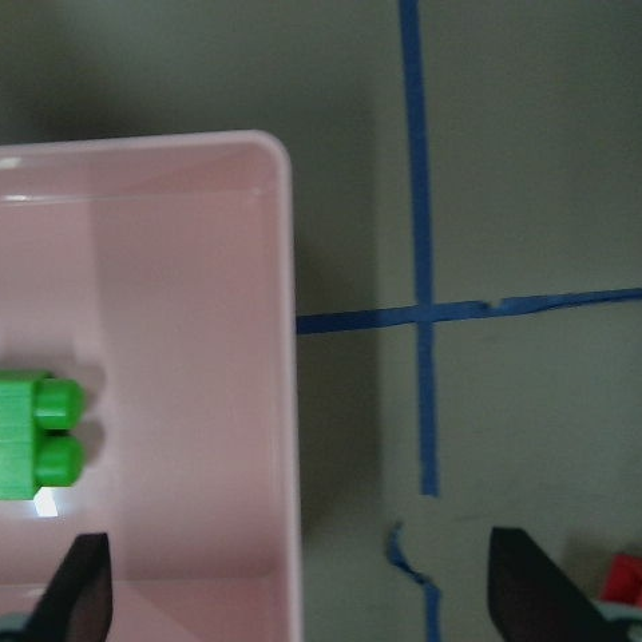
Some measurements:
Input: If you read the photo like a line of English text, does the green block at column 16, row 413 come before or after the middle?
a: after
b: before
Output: b
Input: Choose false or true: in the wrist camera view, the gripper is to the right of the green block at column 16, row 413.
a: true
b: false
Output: a
